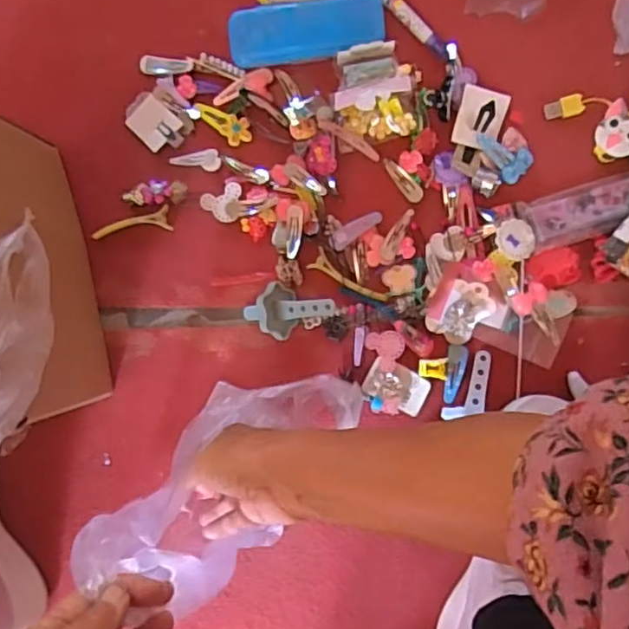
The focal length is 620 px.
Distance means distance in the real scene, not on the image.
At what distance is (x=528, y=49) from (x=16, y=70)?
46.6 cm

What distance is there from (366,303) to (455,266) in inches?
3.17

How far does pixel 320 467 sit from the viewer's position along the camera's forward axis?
0.342m

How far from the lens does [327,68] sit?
0.547 metres

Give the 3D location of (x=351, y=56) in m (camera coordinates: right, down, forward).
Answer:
(0.031, -0.220, 0.533)

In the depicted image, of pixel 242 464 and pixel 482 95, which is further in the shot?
pixel 482 95

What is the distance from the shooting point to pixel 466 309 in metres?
0.518

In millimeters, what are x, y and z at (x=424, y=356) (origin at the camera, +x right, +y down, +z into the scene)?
(94, 36, 536)

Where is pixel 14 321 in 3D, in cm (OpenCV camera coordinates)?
(-17.7, 0.4, 36.7)

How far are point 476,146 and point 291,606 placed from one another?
42.8 centimetres

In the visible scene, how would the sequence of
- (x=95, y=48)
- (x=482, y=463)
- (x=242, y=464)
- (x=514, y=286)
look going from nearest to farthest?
1. (x=482, y=463)
2. (x=242, y=464)
3. (x=514, y=286)
4. (x=95, y=48)

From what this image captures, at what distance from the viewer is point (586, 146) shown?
527mm

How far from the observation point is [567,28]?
0.533 m

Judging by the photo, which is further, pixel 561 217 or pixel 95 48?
pixel 95 48

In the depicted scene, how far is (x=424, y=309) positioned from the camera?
20.84 inches

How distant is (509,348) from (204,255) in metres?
0.276

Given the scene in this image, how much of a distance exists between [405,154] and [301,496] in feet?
1.028

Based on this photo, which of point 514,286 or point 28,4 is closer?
point 514,286

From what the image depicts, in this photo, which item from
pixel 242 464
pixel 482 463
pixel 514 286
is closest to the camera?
pixel 482 463

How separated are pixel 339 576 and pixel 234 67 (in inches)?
18.09

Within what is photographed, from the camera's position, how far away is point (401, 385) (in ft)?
1.766

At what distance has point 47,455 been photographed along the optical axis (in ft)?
1.850

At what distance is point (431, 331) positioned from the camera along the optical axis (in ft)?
1.748
